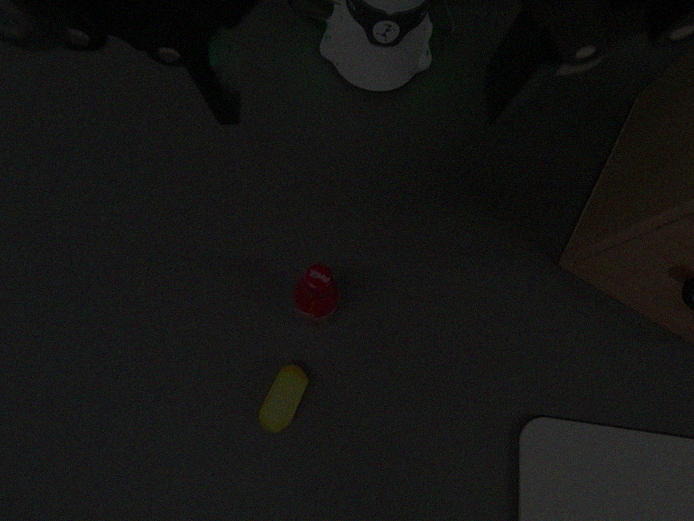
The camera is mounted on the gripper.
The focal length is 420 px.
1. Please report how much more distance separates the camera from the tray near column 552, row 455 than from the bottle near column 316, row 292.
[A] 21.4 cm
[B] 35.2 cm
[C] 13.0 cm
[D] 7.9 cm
C
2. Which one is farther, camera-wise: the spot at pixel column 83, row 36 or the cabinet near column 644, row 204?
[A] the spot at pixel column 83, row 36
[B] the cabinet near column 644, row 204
B
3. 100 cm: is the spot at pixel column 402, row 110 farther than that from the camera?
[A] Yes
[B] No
B
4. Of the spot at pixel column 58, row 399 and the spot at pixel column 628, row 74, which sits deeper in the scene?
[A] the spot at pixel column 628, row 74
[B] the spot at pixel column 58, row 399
A
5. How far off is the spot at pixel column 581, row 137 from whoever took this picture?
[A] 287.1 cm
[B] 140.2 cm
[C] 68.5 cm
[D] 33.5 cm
C
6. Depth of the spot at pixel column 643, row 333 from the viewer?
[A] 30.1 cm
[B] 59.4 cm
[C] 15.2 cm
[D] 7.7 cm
B
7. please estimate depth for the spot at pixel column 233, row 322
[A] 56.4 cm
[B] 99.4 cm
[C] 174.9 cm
A
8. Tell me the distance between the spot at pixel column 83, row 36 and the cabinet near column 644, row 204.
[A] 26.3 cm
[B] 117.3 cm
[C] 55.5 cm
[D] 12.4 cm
C
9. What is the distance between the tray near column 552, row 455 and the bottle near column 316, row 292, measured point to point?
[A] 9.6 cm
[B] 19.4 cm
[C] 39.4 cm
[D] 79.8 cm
C
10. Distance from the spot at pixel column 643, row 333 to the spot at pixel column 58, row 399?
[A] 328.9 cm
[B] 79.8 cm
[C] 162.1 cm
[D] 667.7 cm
B
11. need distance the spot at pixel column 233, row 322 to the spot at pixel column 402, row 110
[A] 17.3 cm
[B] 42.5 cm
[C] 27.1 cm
B
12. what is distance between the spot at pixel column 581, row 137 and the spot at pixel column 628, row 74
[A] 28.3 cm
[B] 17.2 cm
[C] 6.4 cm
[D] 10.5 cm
B
